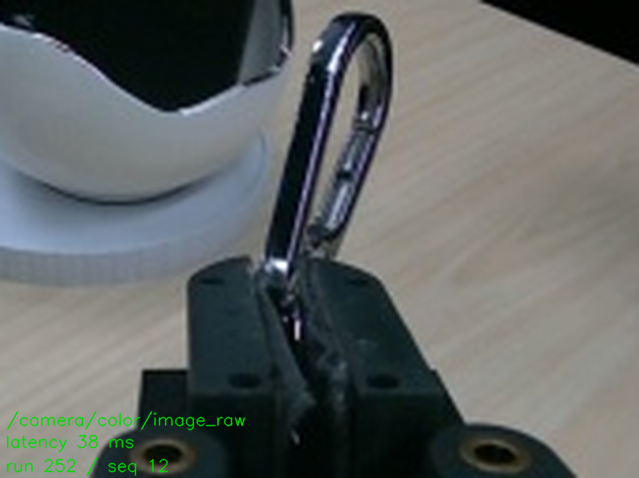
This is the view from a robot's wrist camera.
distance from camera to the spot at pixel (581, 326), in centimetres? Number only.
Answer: 31.4
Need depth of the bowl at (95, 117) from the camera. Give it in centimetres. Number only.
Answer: 25.9
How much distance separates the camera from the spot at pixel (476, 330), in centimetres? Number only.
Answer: 30.2
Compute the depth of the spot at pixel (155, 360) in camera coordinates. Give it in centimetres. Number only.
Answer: 26.4
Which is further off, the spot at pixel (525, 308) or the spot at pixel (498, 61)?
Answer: spot at pixel (498, 61)
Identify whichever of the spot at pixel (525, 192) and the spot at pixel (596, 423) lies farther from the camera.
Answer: spot at pixel (525, 192)
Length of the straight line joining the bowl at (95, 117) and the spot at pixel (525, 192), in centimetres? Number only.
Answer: 20.3
